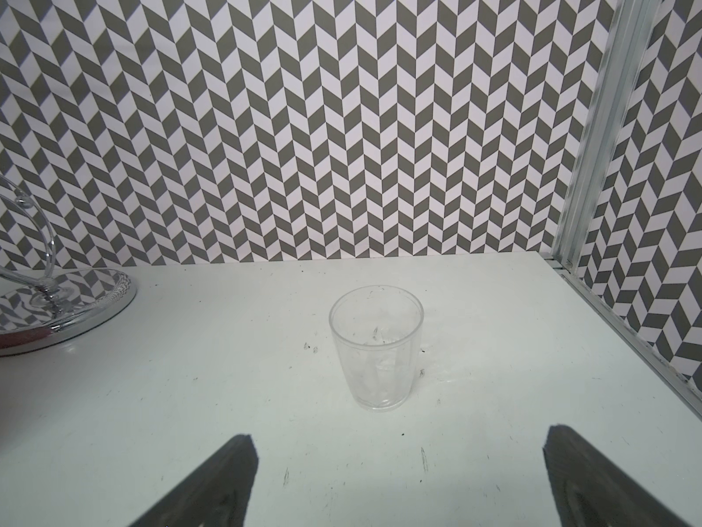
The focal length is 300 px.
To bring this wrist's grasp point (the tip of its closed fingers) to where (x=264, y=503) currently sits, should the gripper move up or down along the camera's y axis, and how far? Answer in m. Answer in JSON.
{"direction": "down", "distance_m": 0.095}

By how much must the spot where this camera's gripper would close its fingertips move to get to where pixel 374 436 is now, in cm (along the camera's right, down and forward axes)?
(0.7, 7.6, 13.9)

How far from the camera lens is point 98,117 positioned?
1.462 feet

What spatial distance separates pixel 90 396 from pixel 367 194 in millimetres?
385

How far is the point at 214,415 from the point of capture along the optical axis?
0.258 metres

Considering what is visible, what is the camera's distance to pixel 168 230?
510mm

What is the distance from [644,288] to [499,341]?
21.5 cm

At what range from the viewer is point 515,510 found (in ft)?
0.600

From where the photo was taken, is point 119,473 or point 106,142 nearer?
point 119,473

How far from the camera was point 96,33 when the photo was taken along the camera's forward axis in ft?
1.317

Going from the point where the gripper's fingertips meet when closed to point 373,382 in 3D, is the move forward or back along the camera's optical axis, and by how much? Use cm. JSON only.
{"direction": "forward", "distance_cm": 13.9}

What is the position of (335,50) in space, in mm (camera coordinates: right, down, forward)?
(-18, -257, 390)

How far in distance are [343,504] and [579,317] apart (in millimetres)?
340

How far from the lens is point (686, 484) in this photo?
18.8 centimetres

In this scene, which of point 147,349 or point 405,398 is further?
point 147,349

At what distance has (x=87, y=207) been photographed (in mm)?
505

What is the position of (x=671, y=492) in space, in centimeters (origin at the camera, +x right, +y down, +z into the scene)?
(22.3, 14.8, 18.5)

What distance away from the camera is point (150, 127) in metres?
0.447

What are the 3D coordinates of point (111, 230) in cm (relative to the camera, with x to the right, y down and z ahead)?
(-39.3, -5.0, 51.7)

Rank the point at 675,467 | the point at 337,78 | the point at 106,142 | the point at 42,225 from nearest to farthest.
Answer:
the point at 675,467 < the point at 337,78 < the point at 106,142 < the point at 42,225

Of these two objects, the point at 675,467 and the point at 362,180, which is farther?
the point at 362,180

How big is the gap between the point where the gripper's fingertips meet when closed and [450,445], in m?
0.165

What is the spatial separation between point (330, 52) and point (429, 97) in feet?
0.464

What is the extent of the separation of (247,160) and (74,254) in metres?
0.355

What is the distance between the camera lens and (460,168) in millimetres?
437

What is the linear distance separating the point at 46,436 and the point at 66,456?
0.034m

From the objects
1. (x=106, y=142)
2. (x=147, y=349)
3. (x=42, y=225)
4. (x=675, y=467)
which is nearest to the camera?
(x=675, y=467)
